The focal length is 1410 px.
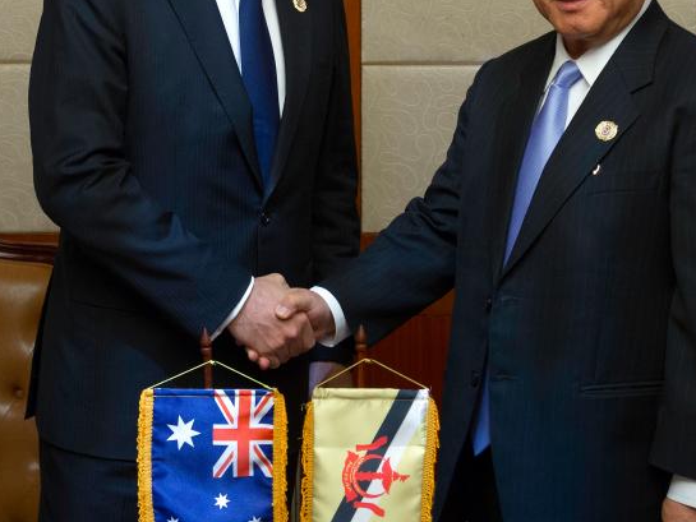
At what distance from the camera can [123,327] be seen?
2299mm

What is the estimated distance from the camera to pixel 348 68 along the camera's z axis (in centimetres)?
252

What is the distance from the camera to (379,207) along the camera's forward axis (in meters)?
3.69

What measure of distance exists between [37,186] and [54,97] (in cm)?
15

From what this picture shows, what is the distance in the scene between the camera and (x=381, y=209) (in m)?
3.69

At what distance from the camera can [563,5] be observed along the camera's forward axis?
2.04 m

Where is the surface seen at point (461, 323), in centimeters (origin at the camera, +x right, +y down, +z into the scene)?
(17, 10, 218)

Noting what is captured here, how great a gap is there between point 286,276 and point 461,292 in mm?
333

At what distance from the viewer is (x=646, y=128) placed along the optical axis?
1.99 m

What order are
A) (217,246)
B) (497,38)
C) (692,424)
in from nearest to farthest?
(692,424)
(217,246)
(497,38)

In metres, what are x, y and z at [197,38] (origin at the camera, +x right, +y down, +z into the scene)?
(-0.25, -0.36, 2.29)

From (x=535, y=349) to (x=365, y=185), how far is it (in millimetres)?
1677

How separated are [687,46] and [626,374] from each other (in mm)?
485

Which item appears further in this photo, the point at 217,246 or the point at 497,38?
the point at 497,38

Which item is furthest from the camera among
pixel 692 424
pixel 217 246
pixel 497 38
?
pixel 497 38

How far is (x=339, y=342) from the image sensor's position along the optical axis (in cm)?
240

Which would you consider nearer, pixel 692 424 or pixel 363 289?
pixel 692 424

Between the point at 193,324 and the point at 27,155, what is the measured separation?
1566 mm

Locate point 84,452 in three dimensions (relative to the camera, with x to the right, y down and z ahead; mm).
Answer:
(-430, 312, 2305)

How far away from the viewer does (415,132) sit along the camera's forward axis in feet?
12.0

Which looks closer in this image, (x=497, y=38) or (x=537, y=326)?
(x=537, y=326)

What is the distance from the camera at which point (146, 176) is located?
2.30 metres

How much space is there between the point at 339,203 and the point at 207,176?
0.35 metres
